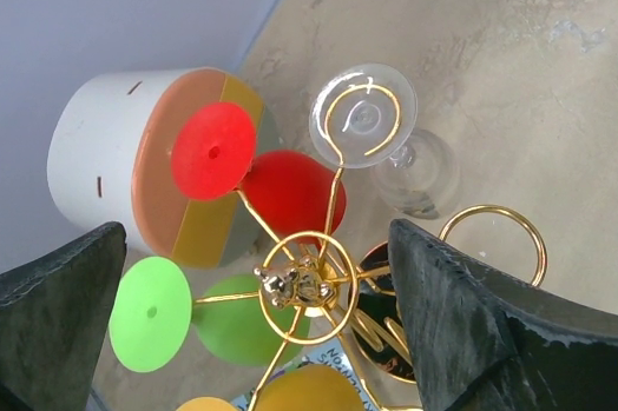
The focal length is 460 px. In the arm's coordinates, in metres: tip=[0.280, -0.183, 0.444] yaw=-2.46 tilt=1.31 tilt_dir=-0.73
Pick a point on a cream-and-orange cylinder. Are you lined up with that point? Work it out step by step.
Cream-and-orange cylinder: pixel (122, 123)
Going straight down, the gripper lands at: (473, 322)
Error right in the image: about -0.275 m
Error up in the image: about 0.190 m
Image right, in the arm's axes = (cos(yaw), sin(yaw)) = (cos(-2.46), sin(-2.46)) = (-0.777, -0.630)
Image up, in the arm's axes = (-sin(yaw), cos(yaw)) = (0.630, -0.777)
Move = error right * image right + error up * image up = -0.275 * (-0.777, -0.630) + 0.190 * (0.630, -0.777) = (0.333, 0.026) m
Target = tip + move = (0.280, -0.183) + (0.333, 0.026) = (0.613, -0.157) m
Distance to move = sqrt(0.333^2 + 0.026^2) = 0.334 m
Lined up (within 0.02 m)? 0.334 >= 0.02, so no
